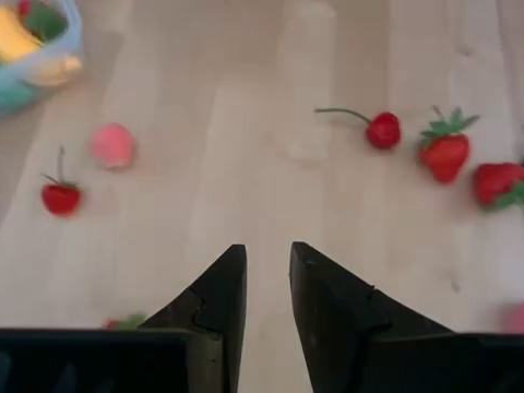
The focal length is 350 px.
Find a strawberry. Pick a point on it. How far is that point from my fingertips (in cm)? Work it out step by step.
Where the fingertips would meet: at (259, 262), depth ≈ 11.0 cm
Strawberry: at (445, 149), depth ≈ 24.1 cm
Ahead = object depth - fingertip depth = 24.1 - 11.0 = 13.1 cm
Right of the fingertips ≈ 14.0 cm
Down from the fingertips ≈ -5.4 cm
Straight-line distance = sqrt(ahead^2 + right^2 + down^2) = sqrt(13.1^2 + 14.0^2 + (-5.4)^2) = 19.9 cm
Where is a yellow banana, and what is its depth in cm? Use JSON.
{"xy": [13, 43], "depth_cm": 27.4}
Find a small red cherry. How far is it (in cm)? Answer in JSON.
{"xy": [60, 191], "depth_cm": 25.1}
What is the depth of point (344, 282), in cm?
7.9
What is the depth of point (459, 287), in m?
0.237
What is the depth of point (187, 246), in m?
0.251
